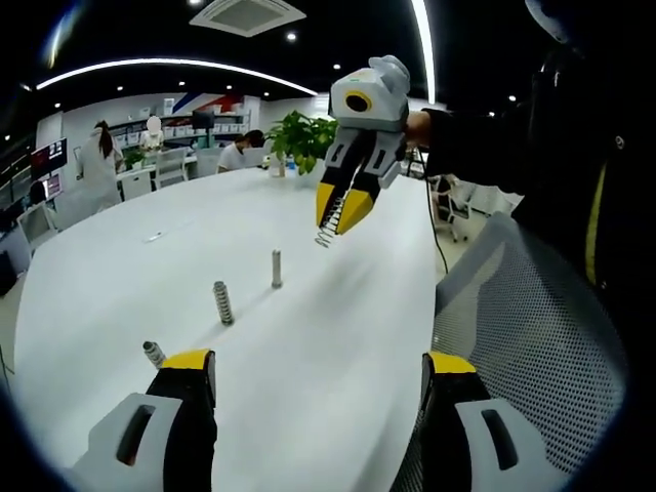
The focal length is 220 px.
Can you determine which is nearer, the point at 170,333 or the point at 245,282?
the point at 170,333

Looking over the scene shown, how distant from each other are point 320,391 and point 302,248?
11.07 inches

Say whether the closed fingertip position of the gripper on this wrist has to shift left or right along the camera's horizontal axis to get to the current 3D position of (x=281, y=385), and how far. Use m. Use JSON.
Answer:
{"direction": "left", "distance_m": 0.043}

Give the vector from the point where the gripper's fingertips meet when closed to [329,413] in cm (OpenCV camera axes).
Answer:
(0.2, 8.3, 4.0)

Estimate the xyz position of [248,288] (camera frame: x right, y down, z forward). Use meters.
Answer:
(-0.108, 0.049, 0.298)

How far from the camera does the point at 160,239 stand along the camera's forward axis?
0.40 m

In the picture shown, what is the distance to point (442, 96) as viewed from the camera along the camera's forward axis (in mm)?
3541

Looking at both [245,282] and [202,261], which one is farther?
[202,261]

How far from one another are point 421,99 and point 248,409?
590.7 centimetres

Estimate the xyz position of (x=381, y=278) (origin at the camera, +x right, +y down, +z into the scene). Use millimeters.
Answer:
(97, 39, 351)

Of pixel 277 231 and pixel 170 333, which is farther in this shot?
pixel 277 231

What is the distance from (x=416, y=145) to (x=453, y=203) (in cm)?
283.1

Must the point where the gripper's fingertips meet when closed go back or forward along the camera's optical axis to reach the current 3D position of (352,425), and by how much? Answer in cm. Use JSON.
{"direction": "forward", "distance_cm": 2.9}

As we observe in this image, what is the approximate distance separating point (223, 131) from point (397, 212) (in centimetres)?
600.9

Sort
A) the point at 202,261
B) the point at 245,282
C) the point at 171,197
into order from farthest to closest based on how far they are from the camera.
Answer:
the point at 171,197
the point at 202,261
the point at 245,282

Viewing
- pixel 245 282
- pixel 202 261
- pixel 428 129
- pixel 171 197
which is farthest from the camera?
pixel 171 197

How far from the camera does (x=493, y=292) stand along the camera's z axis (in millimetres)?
207

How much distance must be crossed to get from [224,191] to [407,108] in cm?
78.3

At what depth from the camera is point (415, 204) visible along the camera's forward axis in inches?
33.73

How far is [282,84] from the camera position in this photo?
472.2 cm

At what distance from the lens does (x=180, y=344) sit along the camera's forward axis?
19.3 centimetres

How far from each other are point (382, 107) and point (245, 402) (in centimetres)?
30.8

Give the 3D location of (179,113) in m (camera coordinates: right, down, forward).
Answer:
(-3.631, -3.582, 3.713)

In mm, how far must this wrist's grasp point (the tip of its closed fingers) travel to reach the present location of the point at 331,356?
110

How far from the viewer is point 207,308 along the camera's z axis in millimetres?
252

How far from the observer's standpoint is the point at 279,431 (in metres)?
0.14

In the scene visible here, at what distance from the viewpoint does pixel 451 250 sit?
7.535ft
